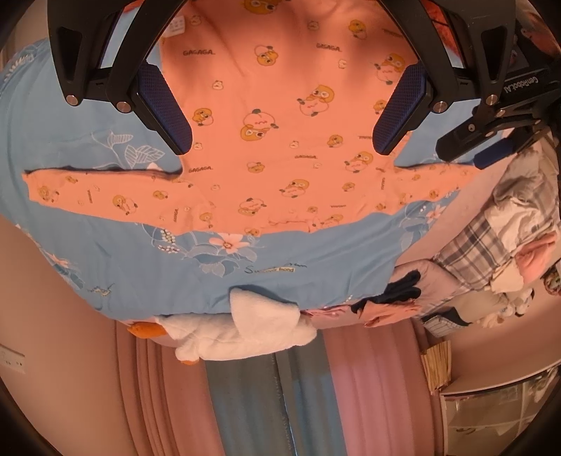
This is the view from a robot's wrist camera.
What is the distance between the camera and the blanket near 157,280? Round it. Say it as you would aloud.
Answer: twenty inches
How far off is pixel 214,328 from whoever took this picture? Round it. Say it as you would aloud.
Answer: twenty-five inches
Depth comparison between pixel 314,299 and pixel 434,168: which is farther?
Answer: pixel 314,299
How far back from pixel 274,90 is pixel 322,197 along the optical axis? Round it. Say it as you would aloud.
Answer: seven inches
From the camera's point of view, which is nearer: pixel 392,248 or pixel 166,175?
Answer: pixel 166,175
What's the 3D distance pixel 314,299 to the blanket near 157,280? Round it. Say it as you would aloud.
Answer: twenty inches
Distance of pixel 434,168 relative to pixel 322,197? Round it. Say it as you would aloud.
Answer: ten inches
